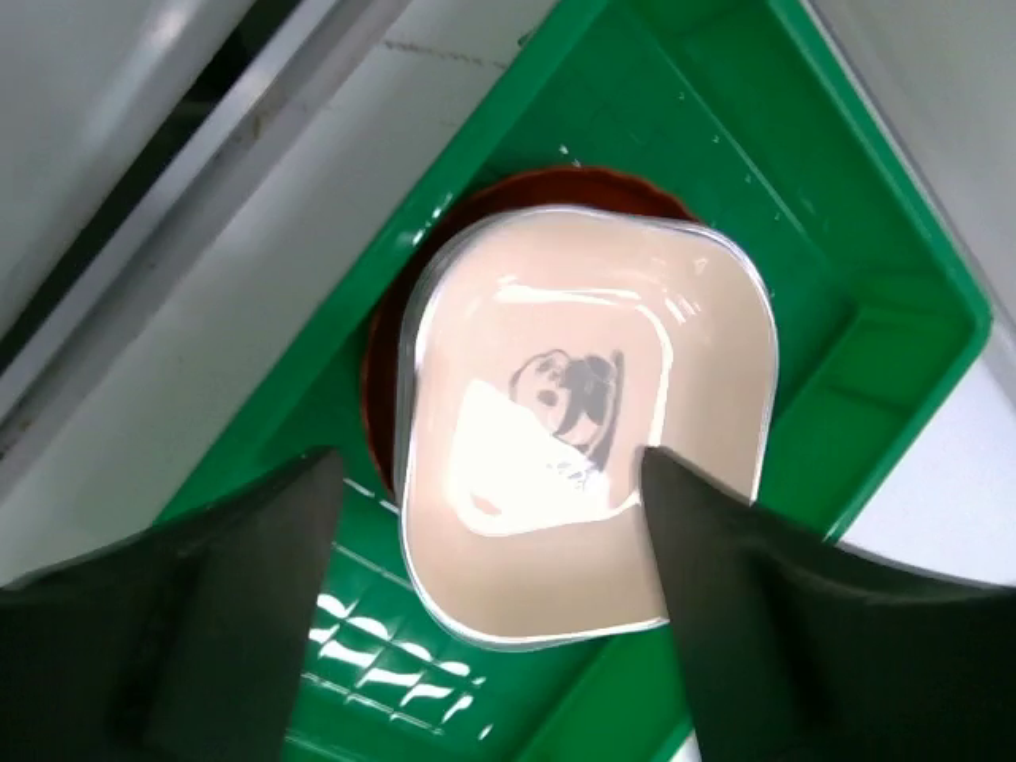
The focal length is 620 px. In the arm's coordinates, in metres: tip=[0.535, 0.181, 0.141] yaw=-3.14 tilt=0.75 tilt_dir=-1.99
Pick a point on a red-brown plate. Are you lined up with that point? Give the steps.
Red-brown plate: at (548, 183)
Spot straight below the gripper: (428, 401)
Error right in the picture ≈ 0.058 m
Error up in the picture ≈ 0.074 m
Picture right, in the arm's axes = (cos(yaw), sin(yaw)) = (cos(-3.14), sin(-3.14)) = (-1.000, -0.002)
Picture up, in the arm's axes = (-sin(yaw), cos(yaw)) = (0.002, -1.000)
Move = error right × picture right + error up × picture up = 0.058 × (-1.000, -0.002) + 0.074 × (0.002, -1.000) = (-0.058, -0.074) m
Target = tip + move = (0.535, 0.181) + (-0.058, -0.074) = (0.477, 0.107) m
Length of the move = √((-0.058)² + (-0.074)²) = 0.094 m
Lined up (within 0.02 m)? 0.094 ≥ 0.02, so no
